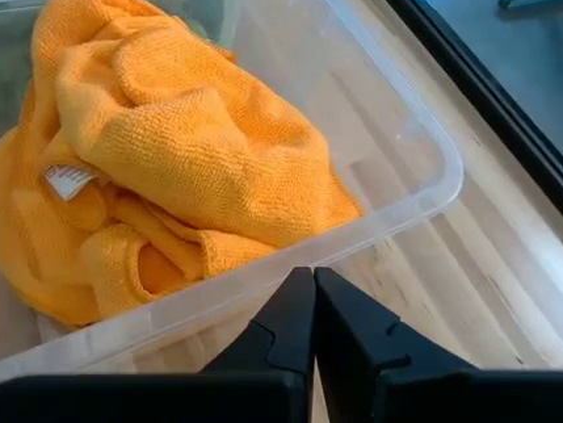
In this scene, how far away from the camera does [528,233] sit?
402mm

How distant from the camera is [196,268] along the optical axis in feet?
0.618

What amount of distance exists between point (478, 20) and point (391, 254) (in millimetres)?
2264

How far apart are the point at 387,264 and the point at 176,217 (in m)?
0.215

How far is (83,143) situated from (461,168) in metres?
0.178

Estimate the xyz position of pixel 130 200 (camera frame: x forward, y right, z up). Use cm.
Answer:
(20.1, -7.2, 0.5)

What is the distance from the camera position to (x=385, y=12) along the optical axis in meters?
0.526

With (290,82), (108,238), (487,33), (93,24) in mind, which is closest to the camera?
(108,238)

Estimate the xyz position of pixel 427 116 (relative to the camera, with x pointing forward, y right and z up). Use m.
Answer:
(0.227, 0.077, 0.050)

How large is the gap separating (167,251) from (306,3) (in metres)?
0.181

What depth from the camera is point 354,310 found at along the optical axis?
7.9cm

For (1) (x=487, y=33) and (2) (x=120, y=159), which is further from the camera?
(1) (x=487, y=33)

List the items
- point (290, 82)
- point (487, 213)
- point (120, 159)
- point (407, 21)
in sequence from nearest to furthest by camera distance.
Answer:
point (120, 159) → point (290, 82) → point (487, 213) → point (407, 21)

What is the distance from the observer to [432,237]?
14.78 inches

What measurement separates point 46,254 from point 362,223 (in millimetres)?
158

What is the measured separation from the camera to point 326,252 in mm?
178

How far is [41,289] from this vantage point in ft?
0.763

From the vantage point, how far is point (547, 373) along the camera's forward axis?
0.036 m

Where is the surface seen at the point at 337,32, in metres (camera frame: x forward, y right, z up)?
(0.258, 0.034, 0.108)

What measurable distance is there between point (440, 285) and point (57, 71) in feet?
1.014

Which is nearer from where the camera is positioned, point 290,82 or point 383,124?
point 383,124

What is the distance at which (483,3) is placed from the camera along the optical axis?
2262 millimetres

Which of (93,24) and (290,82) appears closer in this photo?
(93,24)
